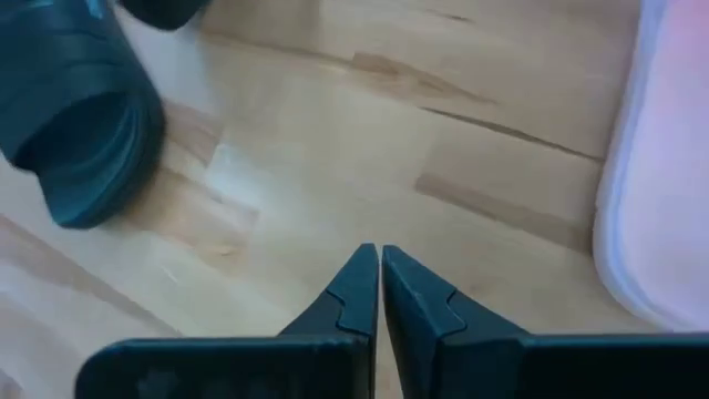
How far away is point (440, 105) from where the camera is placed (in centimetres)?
19.7

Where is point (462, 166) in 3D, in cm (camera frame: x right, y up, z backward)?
(5.7, 1.8, -18.8)

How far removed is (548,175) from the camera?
0.577ft

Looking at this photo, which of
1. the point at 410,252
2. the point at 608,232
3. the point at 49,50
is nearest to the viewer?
the point at 608,232

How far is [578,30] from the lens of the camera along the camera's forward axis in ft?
0.599

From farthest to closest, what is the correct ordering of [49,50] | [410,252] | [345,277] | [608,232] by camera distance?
[49,50] → [410,252] → [608,232] → [345,277]

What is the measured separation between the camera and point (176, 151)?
24.3 cm

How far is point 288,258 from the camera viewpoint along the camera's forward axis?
207mm

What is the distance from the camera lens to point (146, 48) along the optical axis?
0.267m

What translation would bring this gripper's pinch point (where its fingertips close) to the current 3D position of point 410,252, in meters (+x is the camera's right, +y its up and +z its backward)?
(0.019, -0.009, -0.080)

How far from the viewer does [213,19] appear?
253mm

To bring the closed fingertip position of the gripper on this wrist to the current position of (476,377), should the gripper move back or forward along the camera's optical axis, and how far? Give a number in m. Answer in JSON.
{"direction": "back", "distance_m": 0.061}

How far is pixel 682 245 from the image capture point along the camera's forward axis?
13.6cm

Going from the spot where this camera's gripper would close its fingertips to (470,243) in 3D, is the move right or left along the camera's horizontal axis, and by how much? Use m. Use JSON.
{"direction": "right", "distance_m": 0.048}

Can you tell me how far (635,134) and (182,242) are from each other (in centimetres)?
24.7

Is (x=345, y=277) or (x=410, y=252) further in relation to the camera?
(x=410, y=252)

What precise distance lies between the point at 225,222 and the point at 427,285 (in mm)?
174

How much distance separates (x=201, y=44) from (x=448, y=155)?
0.190 metres

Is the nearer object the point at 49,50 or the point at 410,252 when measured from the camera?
the point at 410,252

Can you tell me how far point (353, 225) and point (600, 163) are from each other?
0.412 feet

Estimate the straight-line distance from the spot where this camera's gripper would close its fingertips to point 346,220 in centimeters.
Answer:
9.4

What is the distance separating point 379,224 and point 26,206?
280 mm

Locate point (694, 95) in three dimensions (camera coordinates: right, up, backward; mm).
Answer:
(139, 43, -145)

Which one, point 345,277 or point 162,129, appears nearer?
point 345,277

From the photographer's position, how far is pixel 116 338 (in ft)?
0.761

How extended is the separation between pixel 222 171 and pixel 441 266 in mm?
147

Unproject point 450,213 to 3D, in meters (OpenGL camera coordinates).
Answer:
(0.050, -0.007, -0.186)
